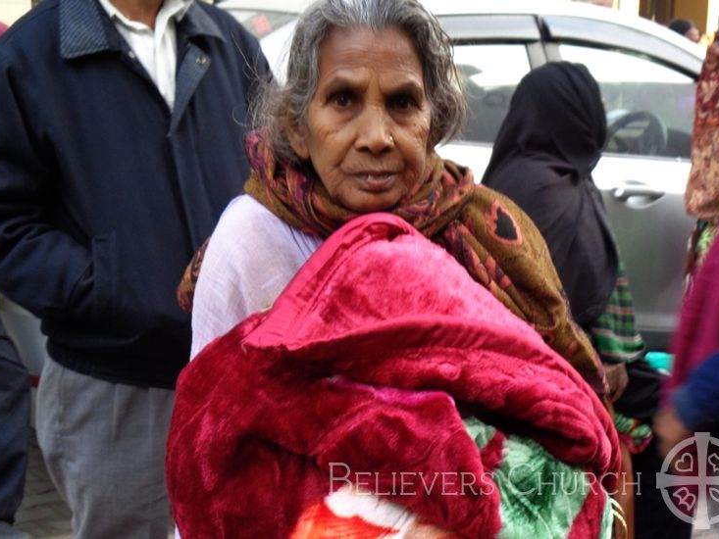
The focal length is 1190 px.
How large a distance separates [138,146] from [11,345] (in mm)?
2250

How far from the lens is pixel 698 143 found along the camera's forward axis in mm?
3844

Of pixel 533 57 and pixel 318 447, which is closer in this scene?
pixel 318 447

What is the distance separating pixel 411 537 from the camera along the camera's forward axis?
1.54 meters

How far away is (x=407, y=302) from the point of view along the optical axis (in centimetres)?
158

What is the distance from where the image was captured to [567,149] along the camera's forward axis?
11.7ft

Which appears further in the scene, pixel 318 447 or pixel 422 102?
pixel 422 102

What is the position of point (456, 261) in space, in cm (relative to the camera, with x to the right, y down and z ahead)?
(15, -1, 181)

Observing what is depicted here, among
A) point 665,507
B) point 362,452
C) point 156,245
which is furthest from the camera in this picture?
point 665,507

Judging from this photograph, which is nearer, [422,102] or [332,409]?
[332,409]

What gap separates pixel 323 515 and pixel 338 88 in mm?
684

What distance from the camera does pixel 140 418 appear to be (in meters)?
2.73

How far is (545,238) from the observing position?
10.9 feet

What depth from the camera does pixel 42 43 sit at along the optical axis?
2.64 m

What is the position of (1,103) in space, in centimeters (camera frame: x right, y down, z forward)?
(-78, -36, 259)

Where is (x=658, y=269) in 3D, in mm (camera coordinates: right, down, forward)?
(1300, 2, 5167)

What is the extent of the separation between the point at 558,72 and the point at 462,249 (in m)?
1.89

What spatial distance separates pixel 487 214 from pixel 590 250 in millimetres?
1489

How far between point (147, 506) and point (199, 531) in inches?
46.0

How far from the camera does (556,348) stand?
194 cm

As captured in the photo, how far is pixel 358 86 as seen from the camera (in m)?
1.85

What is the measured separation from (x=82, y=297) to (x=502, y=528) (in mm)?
1372

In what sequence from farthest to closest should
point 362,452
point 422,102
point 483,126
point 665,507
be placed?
point 483,126 > point 665,507 > point 422,102 > point 362,452
